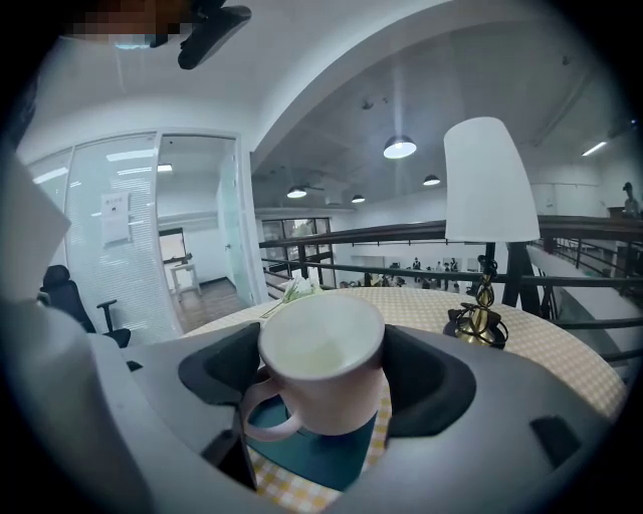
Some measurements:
Is the cup near [322, 350] more distant from the camera than 0.14 m?
No.

Estimate the extra distance from the camera to point [440, 141] compared with point [288, 241].
1.23 m.

i need the depth for point [194, 254]
3.37 m.

